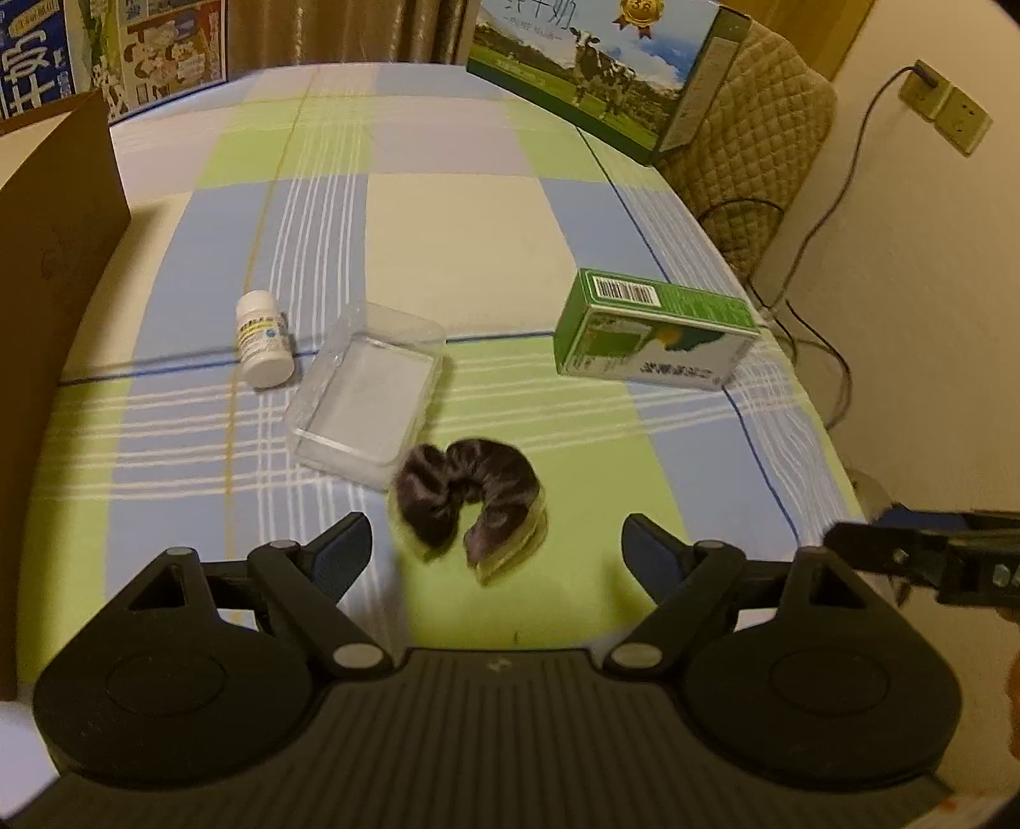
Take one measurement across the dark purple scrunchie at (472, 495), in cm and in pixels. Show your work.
Physical size: about 5.6 cm
Edges: (412, 536), (535, 471)
Size in pixels = sqrt((535 - 412)^2 + (536 - 471)^2) = 139 px
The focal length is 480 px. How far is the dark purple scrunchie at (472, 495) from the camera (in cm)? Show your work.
Depth = focal length * physical size / size in pixels = 480 * 5.6 / 139 = 19.3 cm
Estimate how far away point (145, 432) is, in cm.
19.3
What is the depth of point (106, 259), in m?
0.234
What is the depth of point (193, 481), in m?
0.189
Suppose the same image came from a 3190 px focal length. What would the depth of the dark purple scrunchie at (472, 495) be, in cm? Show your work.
Depth = focal length * physical size / size in pixels = 3190 * 5.6 / 139 = 128.5 cm
